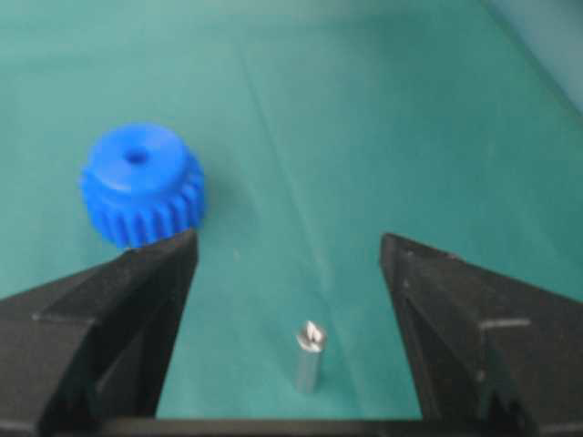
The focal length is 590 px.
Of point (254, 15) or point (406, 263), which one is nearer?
point (406, 263)

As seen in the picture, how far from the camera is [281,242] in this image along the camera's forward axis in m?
0.330

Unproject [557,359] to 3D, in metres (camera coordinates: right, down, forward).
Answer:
(0.038, 0.019, 0.084)

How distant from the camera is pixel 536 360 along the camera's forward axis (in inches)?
3.30

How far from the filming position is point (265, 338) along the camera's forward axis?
0.293 meters

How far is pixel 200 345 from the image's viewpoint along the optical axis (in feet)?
0.946

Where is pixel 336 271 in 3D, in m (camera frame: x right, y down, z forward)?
(0.026, 0.024, 0.319)

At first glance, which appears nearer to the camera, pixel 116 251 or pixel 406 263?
pixel 406 263

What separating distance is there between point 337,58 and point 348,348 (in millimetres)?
240

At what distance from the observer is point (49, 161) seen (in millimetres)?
362

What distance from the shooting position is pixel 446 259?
127 millimetres

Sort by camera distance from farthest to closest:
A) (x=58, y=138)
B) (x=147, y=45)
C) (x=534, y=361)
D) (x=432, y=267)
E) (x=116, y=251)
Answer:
(x=147, y=45) → (x=58, y=138) → (x=116, y=251) → (x=432, y=267) → (x=534, y=361)

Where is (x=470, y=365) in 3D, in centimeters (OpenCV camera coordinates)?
(3.2, 2.4, 10.4)

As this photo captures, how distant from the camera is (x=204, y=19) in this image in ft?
1.536

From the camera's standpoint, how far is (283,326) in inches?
11.71

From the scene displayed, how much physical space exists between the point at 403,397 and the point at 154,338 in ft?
0.577

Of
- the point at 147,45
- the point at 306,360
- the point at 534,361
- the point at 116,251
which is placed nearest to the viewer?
the point at 534,361

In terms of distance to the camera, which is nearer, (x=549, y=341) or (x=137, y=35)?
(x=549, y=341)

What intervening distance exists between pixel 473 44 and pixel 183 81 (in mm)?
226

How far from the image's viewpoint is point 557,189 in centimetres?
36.6

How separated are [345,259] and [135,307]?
22.3cm

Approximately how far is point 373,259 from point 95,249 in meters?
0.151

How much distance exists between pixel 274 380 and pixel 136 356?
0.163 m
